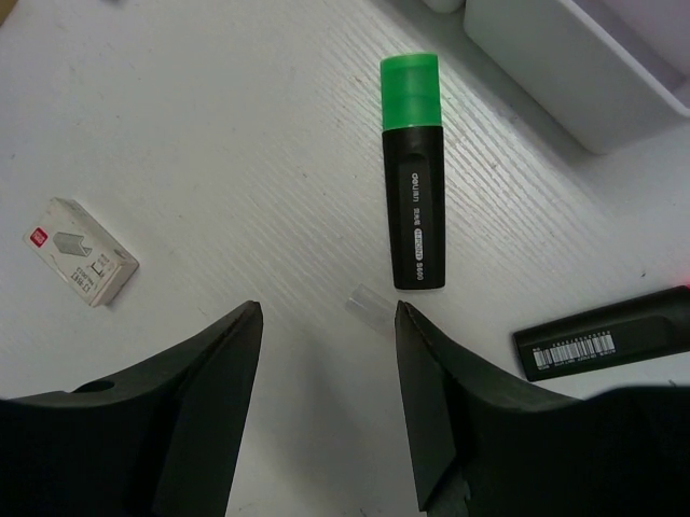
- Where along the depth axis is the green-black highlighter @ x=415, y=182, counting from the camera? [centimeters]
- About 18.8 cm
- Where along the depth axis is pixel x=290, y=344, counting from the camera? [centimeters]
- About 22.0 cm
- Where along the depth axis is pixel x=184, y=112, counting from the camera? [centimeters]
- About 22.1 cm
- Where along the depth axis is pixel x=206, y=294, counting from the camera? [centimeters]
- About 22.6 cm
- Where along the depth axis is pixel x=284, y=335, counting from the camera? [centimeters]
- About 22.0 cm
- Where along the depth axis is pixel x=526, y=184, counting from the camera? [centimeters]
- About 19.4 cm
